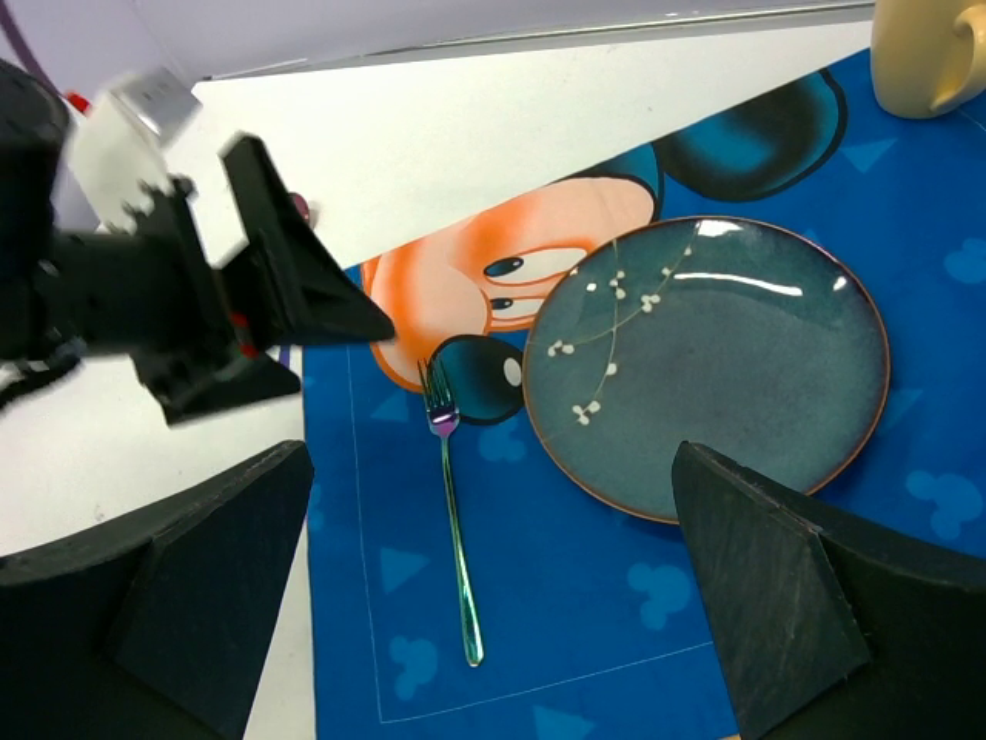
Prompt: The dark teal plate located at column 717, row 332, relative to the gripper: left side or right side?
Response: Right.

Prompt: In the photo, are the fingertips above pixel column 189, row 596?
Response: Yes.

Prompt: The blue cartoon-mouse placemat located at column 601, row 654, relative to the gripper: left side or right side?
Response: Right.

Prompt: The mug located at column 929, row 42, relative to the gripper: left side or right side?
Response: Right.

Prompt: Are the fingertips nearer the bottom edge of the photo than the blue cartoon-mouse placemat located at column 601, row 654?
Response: No.

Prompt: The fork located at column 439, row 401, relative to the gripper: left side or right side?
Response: Left.

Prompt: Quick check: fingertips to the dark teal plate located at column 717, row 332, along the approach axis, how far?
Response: 194 mm.

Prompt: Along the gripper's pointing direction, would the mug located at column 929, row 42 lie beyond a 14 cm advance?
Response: Yes.

